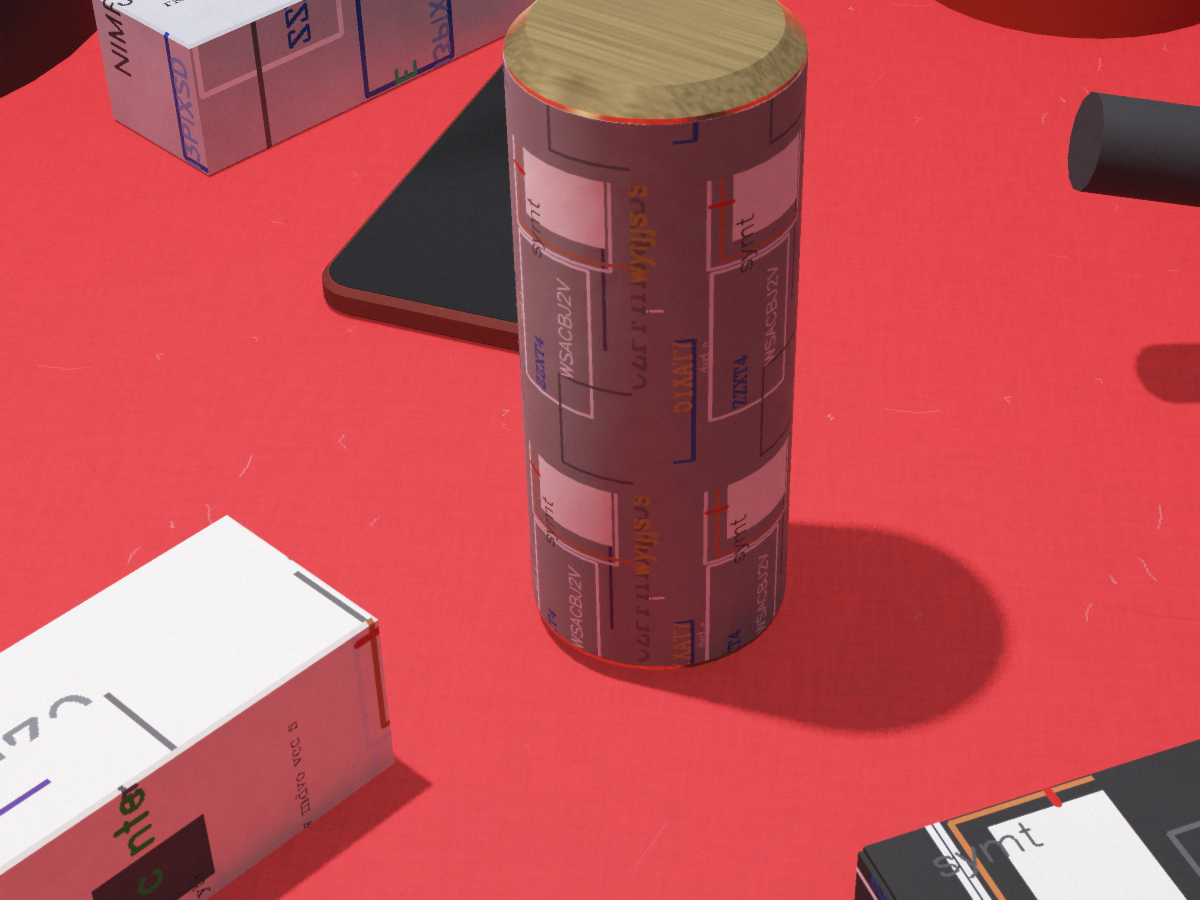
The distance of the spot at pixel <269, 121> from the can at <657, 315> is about 0.251 m.
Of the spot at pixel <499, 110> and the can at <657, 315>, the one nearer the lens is the can at <657, 315>.
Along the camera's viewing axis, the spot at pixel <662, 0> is 0.384 m out.
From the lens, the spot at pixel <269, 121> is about 0.604 m away.
